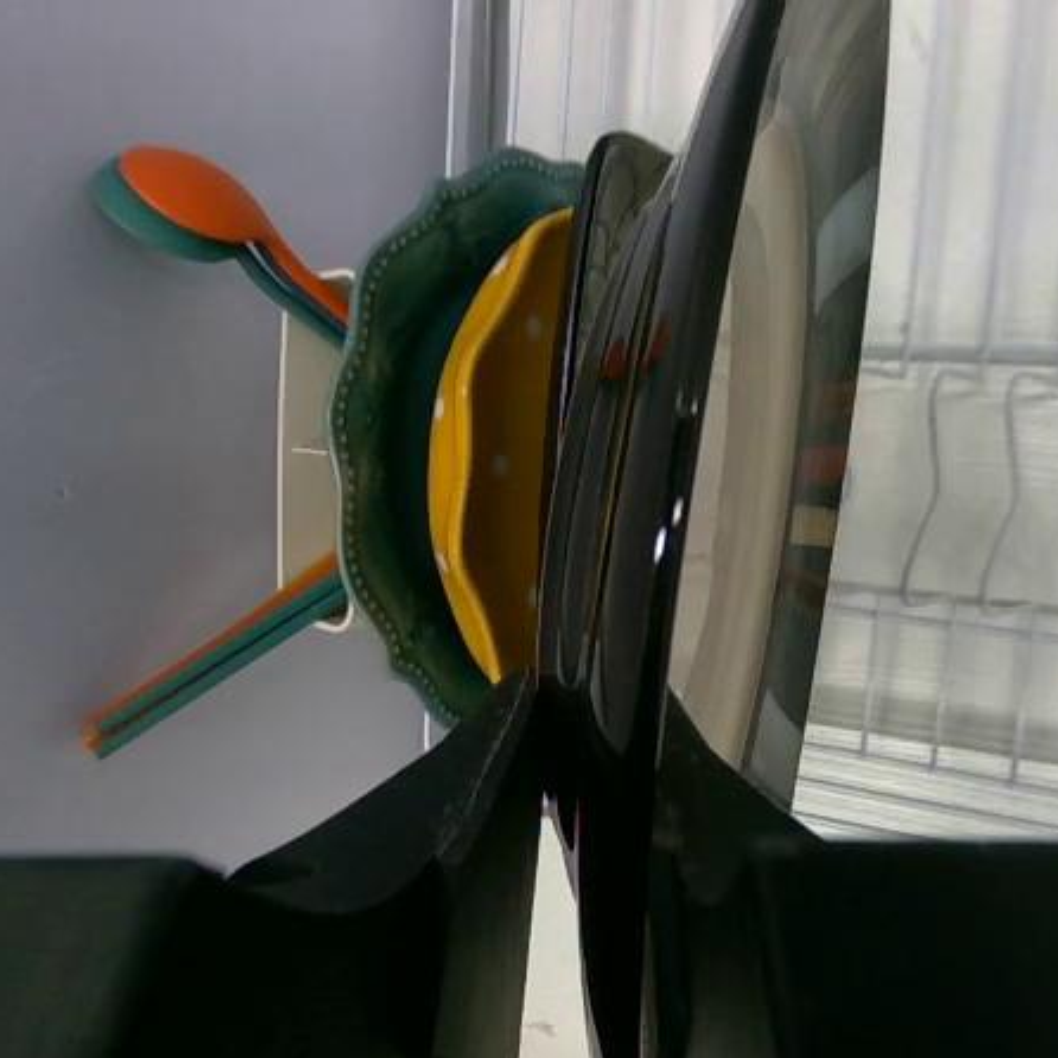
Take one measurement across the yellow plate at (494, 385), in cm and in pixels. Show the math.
Physical size: about 12.2 cm
Edges: (472, 656), (507, 252)
Size in pixels = sqrt((507 - 472)^2 + (656 - 252)^2) = 406 px
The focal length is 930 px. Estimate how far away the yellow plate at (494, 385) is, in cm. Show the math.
Distance from the camera = focal length * physical size / size in pixels = 930 * 12.2 / 406 = 27.9 cm
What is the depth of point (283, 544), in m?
0.356
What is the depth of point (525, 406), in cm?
27.5
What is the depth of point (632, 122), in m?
0.430
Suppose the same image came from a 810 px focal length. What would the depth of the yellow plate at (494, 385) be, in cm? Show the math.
Distance from the camera = focal length * physical size / size in pixels = 810 * 12.2 / 406 = 24.3 cm
